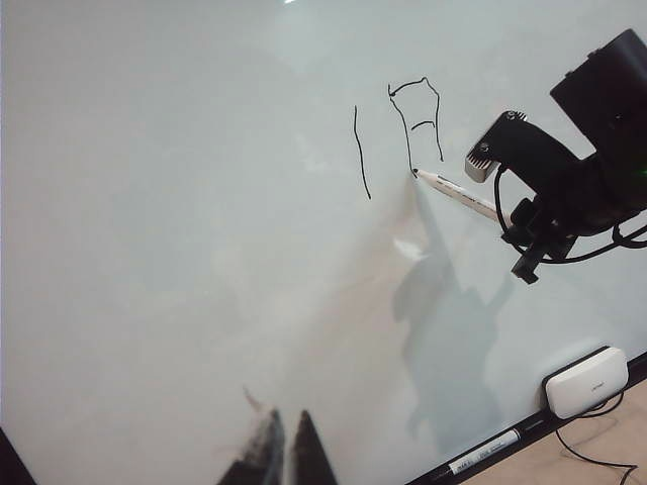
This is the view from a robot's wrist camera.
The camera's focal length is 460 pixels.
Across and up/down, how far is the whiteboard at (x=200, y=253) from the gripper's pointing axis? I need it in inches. It's 5.2 in to the left and 6.4 in down in the gripper's frame.
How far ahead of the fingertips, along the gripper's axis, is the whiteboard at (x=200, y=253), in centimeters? That'd be 34.9 cm.
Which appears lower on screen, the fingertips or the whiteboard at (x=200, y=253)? The fingertips are lower in the image.
